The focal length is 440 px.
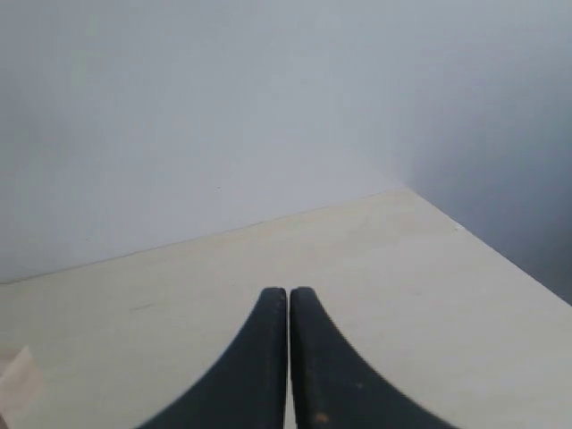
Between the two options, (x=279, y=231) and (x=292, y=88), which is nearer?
(x=292, y=88)

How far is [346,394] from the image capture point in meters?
0.07

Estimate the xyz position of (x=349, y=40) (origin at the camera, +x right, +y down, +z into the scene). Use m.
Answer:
(0.091, -0.220, 0.622)

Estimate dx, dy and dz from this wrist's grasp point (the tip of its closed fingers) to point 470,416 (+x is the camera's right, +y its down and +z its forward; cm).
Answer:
(16.2, 15.9, 27.1)

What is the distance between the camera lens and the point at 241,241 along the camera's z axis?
0.69 m

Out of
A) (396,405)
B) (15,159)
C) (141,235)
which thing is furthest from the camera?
(141,235)

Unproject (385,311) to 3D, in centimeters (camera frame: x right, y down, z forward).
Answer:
(11.8, 13.4, 51.7)

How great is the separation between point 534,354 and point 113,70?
577 millimetres

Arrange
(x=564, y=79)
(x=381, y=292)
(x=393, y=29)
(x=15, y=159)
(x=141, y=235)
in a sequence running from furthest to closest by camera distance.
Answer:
(x=564, y=79) > (x=141, y=235) > (x=393, y=29) > (x=15, y=159) > (x=381, y=292)

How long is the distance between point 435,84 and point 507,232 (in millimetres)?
391

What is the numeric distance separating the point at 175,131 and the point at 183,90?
0.06 meters

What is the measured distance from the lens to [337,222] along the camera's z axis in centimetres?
70.8

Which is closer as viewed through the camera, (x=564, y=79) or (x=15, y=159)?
(x=15, y=159)

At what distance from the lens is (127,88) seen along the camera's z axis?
579 millimetres

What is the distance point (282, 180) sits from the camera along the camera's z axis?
70.9cm

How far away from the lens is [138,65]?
0.57m

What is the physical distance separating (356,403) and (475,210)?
867 millimetres

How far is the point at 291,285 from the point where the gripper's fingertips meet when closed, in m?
0.47

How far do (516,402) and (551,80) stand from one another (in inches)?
22.92

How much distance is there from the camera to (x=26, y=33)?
520 mm

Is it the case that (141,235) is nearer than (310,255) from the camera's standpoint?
No

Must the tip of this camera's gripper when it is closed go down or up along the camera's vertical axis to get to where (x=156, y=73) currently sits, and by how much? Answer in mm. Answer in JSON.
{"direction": "up", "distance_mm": 195}

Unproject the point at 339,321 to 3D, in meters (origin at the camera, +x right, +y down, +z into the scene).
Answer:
(0.063, 0.143, 0.510)

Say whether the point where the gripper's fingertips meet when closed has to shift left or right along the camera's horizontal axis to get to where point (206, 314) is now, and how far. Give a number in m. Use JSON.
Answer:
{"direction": "left", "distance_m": 0.099}

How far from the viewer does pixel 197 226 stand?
706 mm

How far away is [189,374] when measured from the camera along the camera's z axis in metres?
0.47

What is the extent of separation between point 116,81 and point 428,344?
0.49 metres
